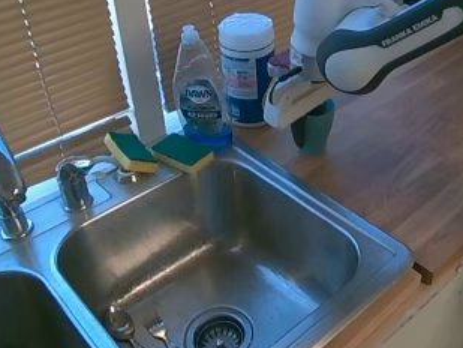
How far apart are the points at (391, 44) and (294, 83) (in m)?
0.223
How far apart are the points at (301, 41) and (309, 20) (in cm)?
4.6
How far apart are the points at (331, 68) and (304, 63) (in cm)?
13.1
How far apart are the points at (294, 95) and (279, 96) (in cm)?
2.9
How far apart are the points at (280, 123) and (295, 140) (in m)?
0.115
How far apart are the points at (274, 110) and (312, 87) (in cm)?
8.1
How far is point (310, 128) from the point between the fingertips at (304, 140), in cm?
2.5
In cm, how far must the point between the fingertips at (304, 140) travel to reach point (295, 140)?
3.0
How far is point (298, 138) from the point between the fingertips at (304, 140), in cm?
3.8
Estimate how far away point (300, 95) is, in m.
0.994
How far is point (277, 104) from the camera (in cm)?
96.3
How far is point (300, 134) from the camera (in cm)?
106.9
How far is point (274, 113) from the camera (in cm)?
97.4
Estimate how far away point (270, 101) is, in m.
0.973
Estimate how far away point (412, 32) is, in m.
0.778
